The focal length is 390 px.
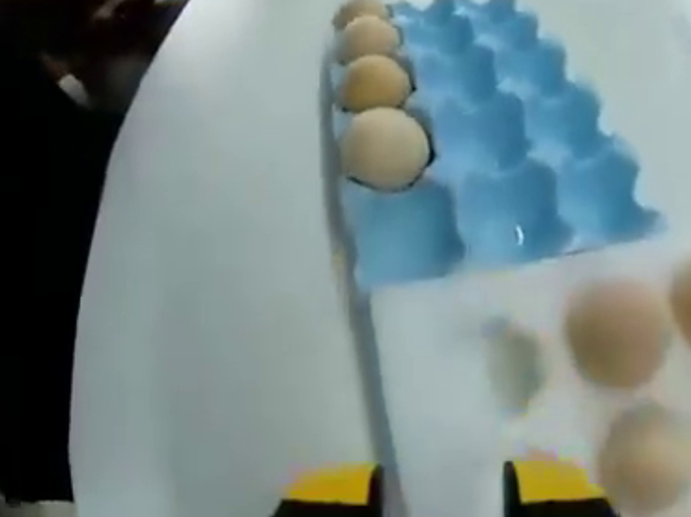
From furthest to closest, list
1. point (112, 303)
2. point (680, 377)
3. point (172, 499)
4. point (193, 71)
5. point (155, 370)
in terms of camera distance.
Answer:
point (193, 71)
point (112, 303)
point (155, 370)
point (172, 499)
point (680, 377)

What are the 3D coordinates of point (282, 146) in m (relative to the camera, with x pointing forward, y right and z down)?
(0.248, -0.043, -0.072)

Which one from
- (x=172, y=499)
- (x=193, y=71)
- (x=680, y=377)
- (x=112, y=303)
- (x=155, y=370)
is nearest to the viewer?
(x=680, y=377)

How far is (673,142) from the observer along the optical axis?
18.3 cm

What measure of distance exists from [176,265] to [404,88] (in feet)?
0.544

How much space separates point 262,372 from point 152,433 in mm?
82

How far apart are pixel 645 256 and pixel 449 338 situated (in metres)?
0.091

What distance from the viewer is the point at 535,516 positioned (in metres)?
0.064

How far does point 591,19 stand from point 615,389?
1.098 ft

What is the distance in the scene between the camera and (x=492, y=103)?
0.184 meters

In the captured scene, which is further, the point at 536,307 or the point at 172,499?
the point at 172,499

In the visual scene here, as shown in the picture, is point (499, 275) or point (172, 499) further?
point (172, 499)

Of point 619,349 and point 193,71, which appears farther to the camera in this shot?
point 193,71

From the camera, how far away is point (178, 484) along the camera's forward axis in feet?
0.556

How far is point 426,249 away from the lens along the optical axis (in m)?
0.159

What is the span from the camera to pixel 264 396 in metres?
0.178

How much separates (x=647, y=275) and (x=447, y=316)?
85 mm

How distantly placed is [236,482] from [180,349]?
7.7 centimetres

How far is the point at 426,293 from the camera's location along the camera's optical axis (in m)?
0.146

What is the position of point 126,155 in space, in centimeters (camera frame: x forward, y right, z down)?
(30.7, -20.3, -9.1)

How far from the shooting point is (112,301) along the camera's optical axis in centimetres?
23.5

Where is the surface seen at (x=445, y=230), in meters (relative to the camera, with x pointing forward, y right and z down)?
(0.160, 0.041, -0.012)

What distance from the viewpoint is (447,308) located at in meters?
0.141
